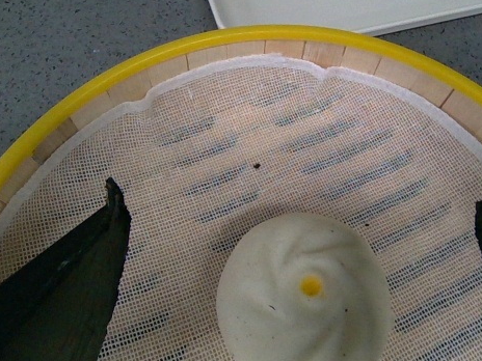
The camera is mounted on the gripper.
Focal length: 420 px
1. What three-part shift, in the hand's frame, reaches the bun? In millimeters, please. Format: JSON Use signs: + is right and down and forward.
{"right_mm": 4, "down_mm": 36, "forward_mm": 1}
